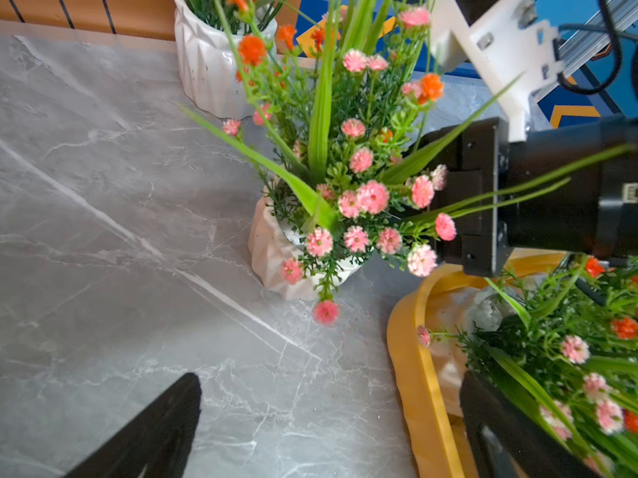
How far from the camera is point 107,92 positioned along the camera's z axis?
0.254m

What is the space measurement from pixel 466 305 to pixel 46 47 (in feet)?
1.351

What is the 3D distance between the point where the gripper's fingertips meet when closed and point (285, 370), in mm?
131

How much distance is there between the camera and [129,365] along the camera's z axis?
7.39 inches

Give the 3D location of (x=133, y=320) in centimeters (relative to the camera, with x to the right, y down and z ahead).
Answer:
(-13.0, 5.4, 19.7)

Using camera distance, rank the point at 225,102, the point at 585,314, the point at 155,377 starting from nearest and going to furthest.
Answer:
the point at 585,314, the point at 155,377, the point at 225,102

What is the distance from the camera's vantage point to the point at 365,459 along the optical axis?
0.683ft

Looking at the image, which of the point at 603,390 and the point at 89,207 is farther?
the point at 89,207

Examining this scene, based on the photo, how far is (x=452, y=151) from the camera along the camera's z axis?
0.118 metres

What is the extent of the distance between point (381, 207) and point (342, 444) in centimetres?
19.1

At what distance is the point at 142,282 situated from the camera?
0.207 meters

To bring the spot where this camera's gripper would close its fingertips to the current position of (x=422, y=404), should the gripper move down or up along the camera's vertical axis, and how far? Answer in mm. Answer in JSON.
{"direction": "down", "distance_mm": 56}

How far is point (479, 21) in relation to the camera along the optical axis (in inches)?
4.97

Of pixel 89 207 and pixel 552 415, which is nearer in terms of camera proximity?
pixel 552 415

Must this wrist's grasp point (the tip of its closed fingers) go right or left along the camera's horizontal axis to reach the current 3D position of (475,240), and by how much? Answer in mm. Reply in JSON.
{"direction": "right", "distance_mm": 65}

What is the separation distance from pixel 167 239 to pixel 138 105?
0.132 metres

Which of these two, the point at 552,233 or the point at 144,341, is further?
the point at 144,341

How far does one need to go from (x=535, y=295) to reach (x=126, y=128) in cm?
33.6

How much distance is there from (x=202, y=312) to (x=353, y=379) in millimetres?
132

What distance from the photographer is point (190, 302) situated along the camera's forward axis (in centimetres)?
21.2

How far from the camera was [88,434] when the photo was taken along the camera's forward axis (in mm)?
170

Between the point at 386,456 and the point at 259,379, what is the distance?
0.384ft

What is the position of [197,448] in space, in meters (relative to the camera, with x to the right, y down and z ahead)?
(-0.079, 0.129, 0.182)

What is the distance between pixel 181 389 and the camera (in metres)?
0.085

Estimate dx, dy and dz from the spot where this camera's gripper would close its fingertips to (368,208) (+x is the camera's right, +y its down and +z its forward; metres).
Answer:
(0.014, -0.060, 0.004)

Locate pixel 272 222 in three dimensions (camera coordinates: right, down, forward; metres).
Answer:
(-0.030, -0.010, 0.176)

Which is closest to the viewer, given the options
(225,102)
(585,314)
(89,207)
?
(585,314)
